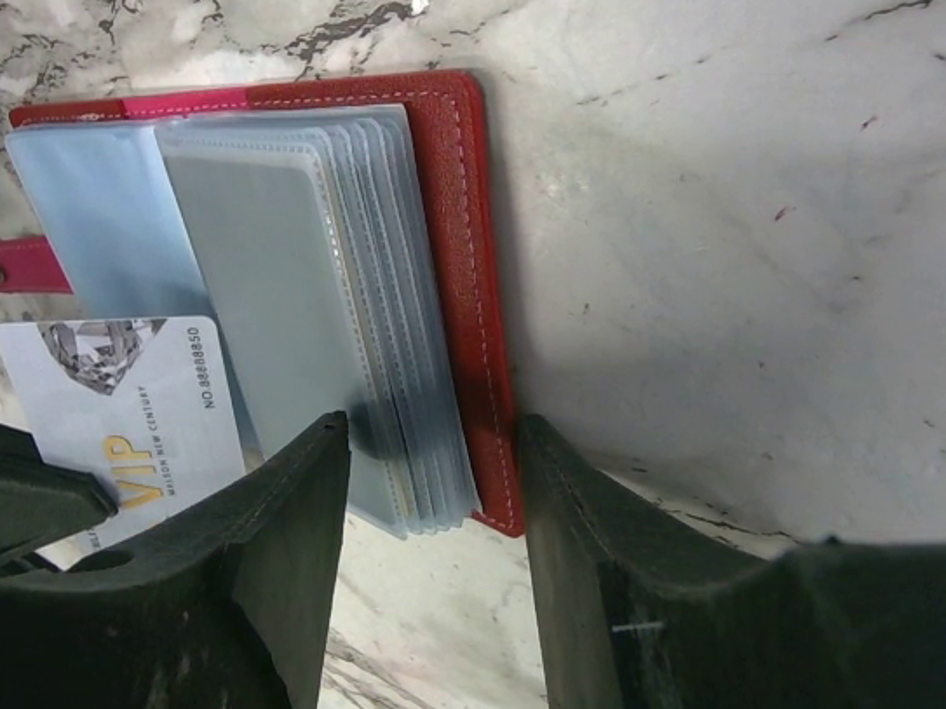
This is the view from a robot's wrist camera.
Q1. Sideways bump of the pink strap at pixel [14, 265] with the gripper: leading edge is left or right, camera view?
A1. Left

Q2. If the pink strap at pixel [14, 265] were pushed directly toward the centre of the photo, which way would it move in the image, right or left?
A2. Right

